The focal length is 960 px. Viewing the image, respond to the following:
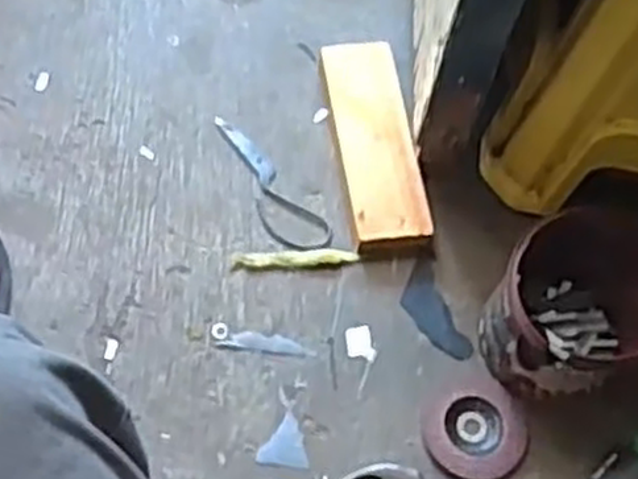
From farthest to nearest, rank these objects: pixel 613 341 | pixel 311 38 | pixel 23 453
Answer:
pixel 311 38 → pixel 613 341 → pixel 23 453

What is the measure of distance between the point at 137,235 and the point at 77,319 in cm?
10.7

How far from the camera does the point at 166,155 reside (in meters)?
1.013

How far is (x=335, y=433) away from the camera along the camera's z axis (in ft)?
2.975

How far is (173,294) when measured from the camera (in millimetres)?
948

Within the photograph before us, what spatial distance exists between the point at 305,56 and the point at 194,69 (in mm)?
127

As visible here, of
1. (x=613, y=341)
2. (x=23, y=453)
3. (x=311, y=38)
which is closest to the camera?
(x=23, y=453)

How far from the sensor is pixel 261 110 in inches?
41.48

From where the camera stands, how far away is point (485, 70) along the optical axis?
2.809 feet

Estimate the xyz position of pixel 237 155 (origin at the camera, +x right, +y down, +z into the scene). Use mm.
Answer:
(-87, -91, 1020)

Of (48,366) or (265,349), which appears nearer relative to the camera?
(48,366)

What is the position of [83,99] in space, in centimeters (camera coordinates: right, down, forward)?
(-25.9, -15.4, 103.2)

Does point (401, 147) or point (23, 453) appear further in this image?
point (401, 147)

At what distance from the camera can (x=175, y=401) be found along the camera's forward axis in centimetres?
90.8

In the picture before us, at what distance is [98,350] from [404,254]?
0.322 m

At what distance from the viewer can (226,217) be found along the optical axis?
3.249 ft

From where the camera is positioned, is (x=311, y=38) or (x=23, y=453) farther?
(x=311, y=38)

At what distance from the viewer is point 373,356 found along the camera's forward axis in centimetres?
94.0

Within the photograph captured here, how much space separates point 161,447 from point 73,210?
0.265m

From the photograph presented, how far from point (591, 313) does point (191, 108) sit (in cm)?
46.5

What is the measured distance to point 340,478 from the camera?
889 mm

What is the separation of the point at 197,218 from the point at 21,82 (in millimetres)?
260

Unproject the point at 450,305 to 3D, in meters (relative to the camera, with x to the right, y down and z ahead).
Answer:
(0.130, 0.065, 0.969)
